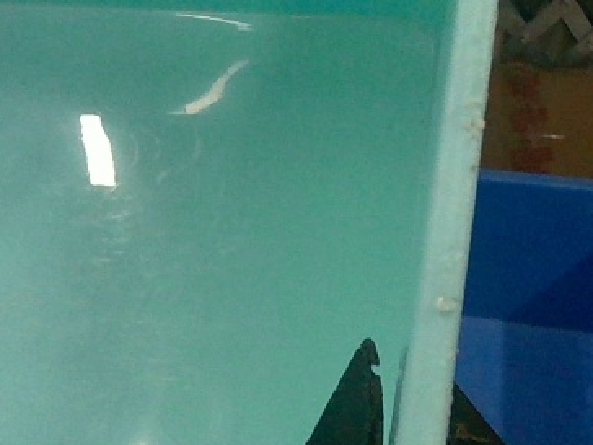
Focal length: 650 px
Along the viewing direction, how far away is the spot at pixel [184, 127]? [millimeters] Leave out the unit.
179
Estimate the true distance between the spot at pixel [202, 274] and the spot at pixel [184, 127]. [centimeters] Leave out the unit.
4.1
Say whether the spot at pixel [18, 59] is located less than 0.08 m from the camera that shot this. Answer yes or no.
no
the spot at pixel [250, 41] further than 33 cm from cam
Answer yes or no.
no
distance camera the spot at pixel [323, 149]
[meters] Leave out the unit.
0.170
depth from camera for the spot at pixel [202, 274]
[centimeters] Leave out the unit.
16.6
